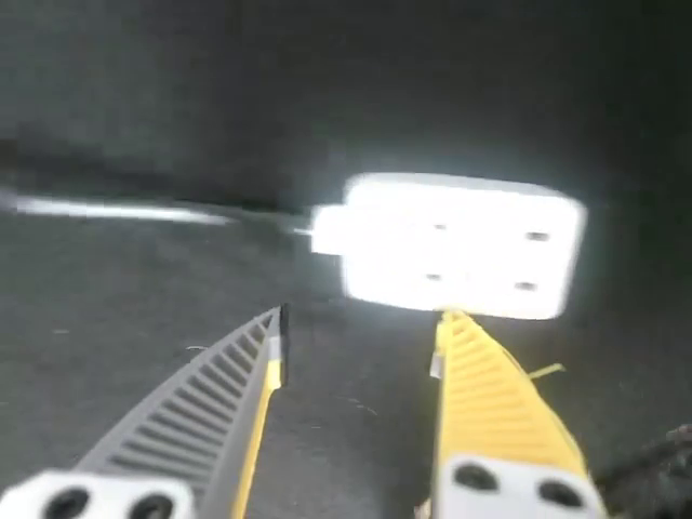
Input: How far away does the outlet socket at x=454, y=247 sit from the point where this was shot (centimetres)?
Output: 13.5 centimetres
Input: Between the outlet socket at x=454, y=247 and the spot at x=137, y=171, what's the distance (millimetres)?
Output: 84 millimetres
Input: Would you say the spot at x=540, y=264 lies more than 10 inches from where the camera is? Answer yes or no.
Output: no
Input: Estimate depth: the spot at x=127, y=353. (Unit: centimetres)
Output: 14.9 centimetres
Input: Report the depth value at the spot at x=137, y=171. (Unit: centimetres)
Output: 12.1 centimetres
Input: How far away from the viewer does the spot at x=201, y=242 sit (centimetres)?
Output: 13.2 centimetres
